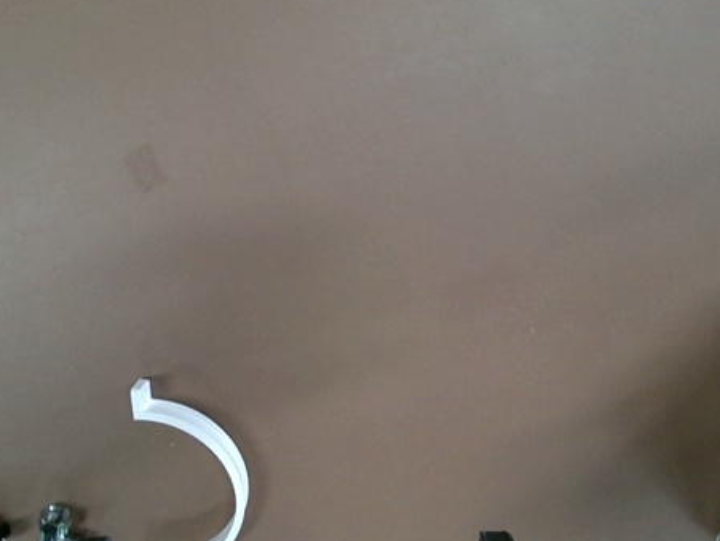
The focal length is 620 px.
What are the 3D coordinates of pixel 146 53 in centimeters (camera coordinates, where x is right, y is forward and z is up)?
(-14.7, 42.9, 14.8)

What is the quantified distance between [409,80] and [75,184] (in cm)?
25.0

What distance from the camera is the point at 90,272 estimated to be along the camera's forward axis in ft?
1.52

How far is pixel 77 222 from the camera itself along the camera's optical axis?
45.4 centimetres

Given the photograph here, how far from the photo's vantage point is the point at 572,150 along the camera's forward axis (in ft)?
1.49

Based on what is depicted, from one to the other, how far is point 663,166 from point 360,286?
0.23 m

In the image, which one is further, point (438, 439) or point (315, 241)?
point (438, 439)

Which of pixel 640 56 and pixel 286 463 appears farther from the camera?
pixel 286 463

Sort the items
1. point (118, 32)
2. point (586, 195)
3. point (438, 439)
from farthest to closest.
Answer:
point (438, 439) → point (586, 195) → point (118, 32)

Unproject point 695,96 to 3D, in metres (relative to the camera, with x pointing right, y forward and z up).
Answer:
(0.233, 0.446, 0.121)

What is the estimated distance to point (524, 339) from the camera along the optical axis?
485 millimetres

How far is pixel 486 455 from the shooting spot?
0.51 meters

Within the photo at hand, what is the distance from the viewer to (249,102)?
0.44 metres

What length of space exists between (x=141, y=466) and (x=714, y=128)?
511 millimetres

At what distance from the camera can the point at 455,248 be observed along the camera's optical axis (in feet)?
1.53

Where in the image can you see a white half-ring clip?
(240, 482)

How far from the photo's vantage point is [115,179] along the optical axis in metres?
0.45

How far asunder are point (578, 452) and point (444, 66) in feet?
1.06
